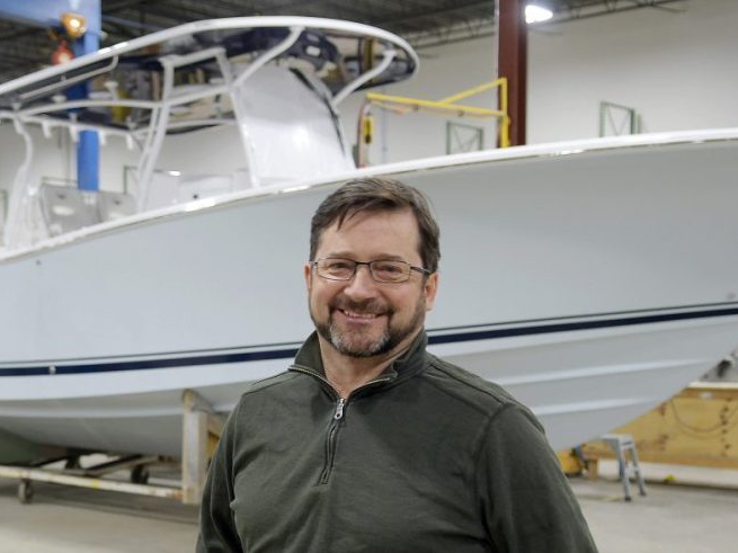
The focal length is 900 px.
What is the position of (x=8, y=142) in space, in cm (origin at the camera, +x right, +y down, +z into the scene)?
(-936, -348, 2319)

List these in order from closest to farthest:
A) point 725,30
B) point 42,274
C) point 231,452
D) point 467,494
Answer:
point 467,494, point 231,452, point 42,274, point 725,30

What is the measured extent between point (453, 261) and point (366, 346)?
2.18m

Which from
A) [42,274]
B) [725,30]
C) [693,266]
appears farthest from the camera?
[725,30]

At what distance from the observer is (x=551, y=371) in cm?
355

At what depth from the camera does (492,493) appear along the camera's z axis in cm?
116

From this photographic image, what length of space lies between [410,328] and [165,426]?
3.37 m

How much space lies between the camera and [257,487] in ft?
4.24

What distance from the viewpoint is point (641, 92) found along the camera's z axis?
13.5 metres

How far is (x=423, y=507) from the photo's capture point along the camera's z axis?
1167 millimetres

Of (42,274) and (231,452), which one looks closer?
(231,452)

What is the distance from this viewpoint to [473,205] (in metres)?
3.34

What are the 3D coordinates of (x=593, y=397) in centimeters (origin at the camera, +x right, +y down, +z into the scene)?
(92, 49, 367)

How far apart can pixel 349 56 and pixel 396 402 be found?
12.2 ft

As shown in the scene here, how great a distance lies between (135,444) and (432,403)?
395cm

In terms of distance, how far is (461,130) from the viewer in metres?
14.9

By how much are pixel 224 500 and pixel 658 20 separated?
44.8ft

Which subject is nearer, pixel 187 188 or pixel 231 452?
pixel 231 452

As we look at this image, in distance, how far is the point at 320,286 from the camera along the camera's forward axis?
1.31 metres

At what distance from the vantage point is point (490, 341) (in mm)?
3476

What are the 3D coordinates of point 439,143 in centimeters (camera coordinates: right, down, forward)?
(123, -230, 1549)

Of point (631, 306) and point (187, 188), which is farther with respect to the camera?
point (187, 188)

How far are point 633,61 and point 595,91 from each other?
718 mm
